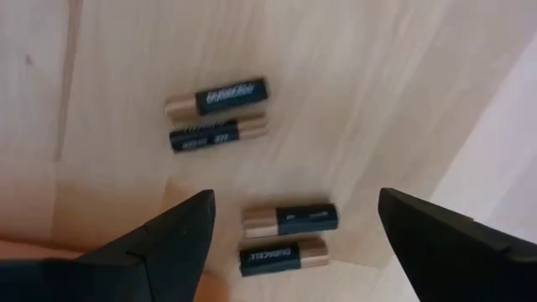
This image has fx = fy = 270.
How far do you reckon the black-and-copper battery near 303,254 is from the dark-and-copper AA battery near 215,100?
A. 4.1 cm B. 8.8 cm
B. 8.8 cm
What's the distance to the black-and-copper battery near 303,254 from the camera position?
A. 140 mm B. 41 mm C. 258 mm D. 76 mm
A. 140 mm
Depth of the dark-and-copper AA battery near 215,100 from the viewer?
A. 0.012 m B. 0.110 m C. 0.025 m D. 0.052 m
B. 0.110 m
